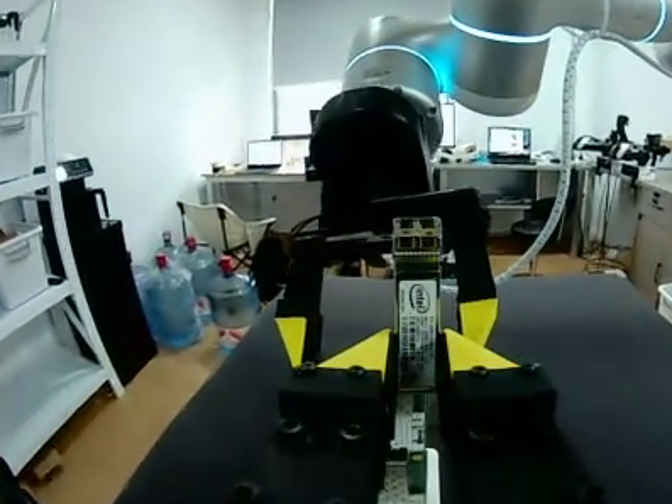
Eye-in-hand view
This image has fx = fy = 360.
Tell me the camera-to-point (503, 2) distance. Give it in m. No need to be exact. 0.2 m, roughly.
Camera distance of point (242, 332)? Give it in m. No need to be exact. Close to 1.6 m.
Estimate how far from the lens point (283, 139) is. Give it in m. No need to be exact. Point (283, 139) sits about 2.8 m away.
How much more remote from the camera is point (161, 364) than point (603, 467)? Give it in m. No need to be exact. Estimated 1.4 m.
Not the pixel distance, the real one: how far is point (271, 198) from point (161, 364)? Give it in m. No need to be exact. approx 2.0 m
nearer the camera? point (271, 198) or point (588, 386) The closer one is point (588, 386).
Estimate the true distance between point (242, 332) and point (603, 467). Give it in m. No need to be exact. They're about 1.6 m apart.
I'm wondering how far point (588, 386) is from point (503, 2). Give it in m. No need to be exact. roughly 0.4 m
